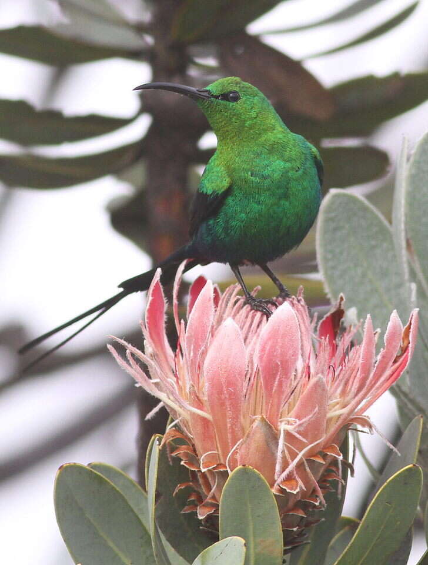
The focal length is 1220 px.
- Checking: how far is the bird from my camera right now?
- Roughly 21.3 in
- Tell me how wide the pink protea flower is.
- Roughly 3.8 in
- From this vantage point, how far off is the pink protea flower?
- Roughly 18.2 in
